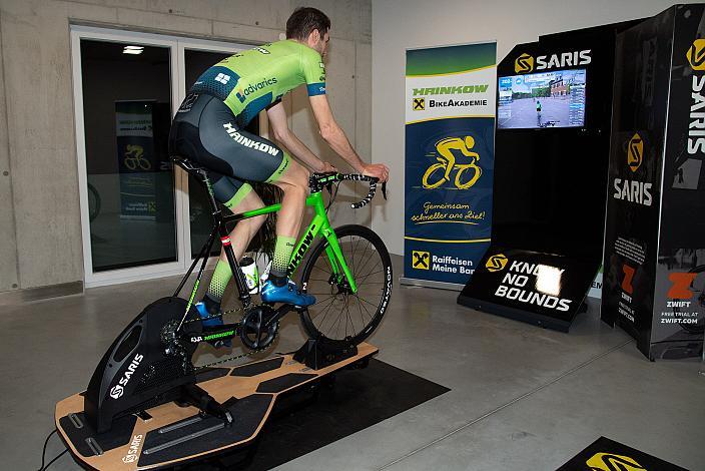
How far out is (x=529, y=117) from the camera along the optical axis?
4.79 meters

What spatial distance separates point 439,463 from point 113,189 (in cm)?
439

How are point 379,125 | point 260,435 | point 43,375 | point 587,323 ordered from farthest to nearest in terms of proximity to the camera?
point 379,125 → point 587,323 → point 43,375 → point 260,435

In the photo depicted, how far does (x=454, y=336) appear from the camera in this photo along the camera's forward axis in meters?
4.19

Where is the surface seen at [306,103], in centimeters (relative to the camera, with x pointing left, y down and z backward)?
(51, -147, -678)

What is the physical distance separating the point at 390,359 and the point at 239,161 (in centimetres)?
166

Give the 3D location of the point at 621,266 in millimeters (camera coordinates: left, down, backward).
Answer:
(-1837, 209, -4156)

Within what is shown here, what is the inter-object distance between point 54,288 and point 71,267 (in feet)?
0.73

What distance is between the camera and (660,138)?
3609mm

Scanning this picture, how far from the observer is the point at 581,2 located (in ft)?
16.7

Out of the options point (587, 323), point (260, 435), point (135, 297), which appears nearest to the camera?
point (260, 435)

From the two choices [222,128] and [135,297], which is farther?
[135,297]

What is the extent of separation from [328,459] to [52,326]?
9.10ft

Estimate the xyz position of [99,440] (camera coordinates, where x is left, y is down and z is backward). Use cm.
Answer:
(101, 82, -242)

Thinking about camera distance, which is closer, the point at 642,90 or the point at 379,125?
the point at 642,90

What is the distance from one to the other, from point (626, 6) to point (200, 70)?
3.90m

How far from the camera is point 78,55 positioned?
529 cm

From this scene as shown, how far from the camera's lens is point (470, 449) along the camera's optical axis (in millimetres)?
2693

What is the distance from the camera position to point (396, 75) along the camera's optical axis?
7055mm

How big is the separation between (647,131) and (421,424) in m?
2.32

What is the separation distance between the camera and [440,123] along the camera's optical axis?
17.2 ft

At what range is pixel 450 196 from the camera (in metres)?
5.28

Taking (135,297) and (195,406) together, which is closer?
(195,406)
